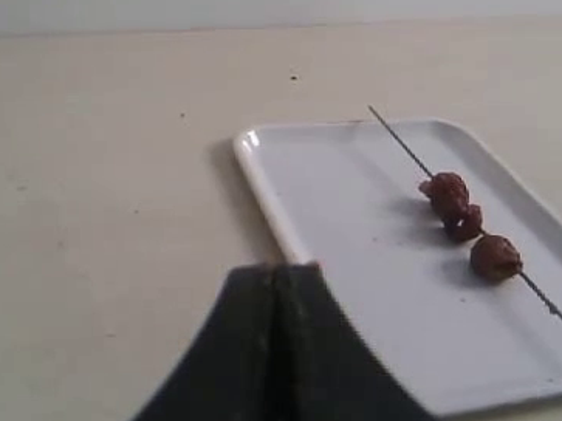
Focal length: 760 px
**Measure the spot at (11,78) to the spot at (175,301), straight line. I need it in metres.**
0.27m.

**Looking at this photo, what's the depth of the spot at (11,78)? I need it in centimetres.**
58cm.

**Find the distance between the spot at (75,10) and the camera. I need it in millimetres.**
640mm.

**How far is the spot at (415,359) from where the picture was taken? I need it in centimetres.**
40cm.

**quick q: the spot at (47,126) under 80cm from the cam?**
Yes.

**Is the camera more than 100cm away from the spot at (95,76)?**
No.

